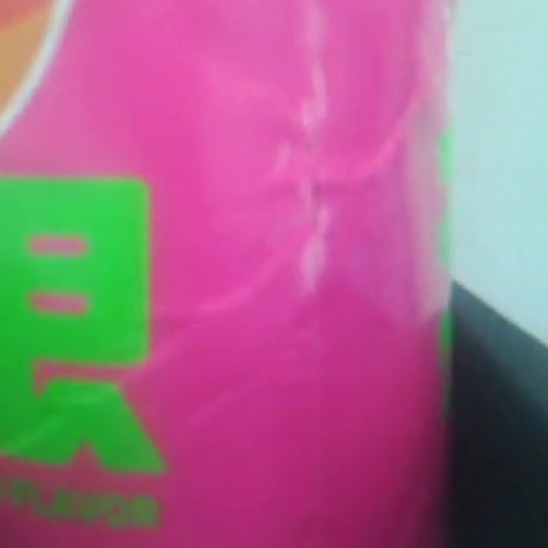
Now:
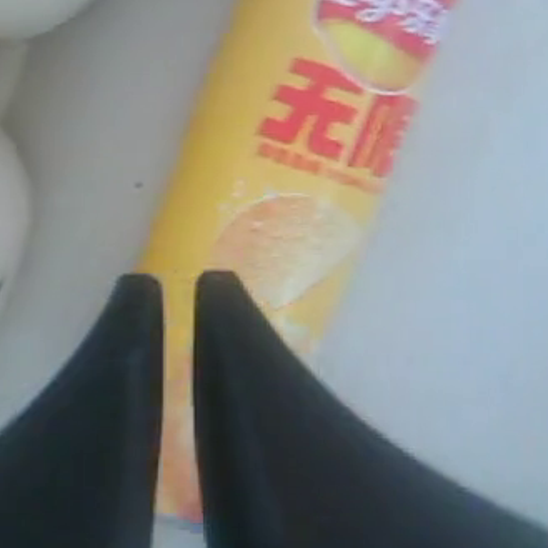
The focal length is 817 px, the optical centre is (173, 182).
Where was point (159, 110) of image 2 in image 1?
out of view
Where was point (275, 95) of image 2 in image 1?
out of view
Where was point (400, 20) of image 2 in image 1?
out of view
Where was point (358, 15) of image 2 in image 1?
out of view
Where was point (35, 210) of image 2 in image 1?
out of view
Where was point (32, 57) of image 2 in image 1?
out of view
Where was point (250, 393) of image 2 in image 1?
on the gripper
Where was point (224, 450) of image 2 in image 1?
on the gripper
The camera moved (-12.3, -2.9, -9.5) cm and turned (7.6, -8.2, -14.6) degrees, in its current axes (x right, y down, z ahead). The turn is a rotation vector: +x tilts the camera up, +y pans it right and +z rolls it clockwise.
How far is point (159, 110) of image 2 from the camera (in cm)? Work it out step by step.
Match in image 1: out of view, so can't triangulate
Depth: about 32.0 cm
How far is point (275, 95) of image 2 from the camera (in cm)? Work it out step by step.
Match in image 1: out of view, so can't triangulate
Depth: about 23.8 cm
